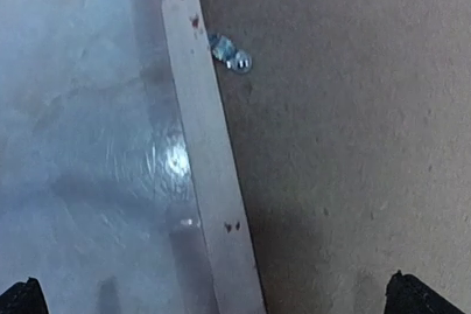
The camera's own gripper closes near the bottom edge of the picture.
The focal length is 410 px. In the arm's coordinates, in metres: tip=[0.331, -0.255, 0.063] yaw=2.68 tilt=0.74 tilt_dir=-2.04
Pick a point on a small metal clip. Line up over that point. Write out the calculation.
Small metal clip: at (231, 53)
Going straight down, the gripper lands at: (213, 286)
Error right in the picture ~ 0.009 m
Error up in the picture ~ 0.085 m
Picture right, in the arm's axes = (cos(yaw), sin(yaw)) = (cos(2.68), sin(2.68)) = (-0.895, 0.445)
Picture up, in the arm's axes = (-sin(yaw), cos(yaw)) = (-0.445, -0.895)
Move = error right * picture right + error up * picture up = 0.009 * (-0.895, 0.445) + 0.085 * (-0.445, -0.895) = (-0.046, -0.072) m
New position = tip + move = (0.331, -0.255) + (-0.046, -0.072) = (0.285, -0.327) m
Distance to move = sqrt((-0.046)**2 + (-0.072)**2) = 0.085 m
Lined up before the move (within 0.02 m)? 0.085 >= 0.02, so no
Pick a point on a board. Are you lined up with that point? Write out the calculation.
Board: at (394, 56)
Going straight down, the gripper lands at: (213, 286)
Error right in the picture ~ 0.077 m
Error up in the picture ~ 0.083 m
Picture right, in the arm's axes = (cos(yaw), sin(yaw)) = (cos(2.68), sin(2.68)) = (-0.895, 0.445)
Picture up, in the arm's axes = (-sin(yaw), cos(yaw)) = (-0.445, -0.895)
Move = error right * picture right + error up * picture up = 0.077 * (-0.895, 0.445) + 0.083 * (-0.445, -0.895) = (-0.106, -0.040) m
New position = tip + move = (0.331, -0.255) + (-0.106, -0.040) = (0.225, -0.295) m
Distance to move = sqrt((-0.106)**2 + (-0.040)**2) = 0.113 m
Lined up (within 0.02 m)? 0.113 >= 0.02, so no
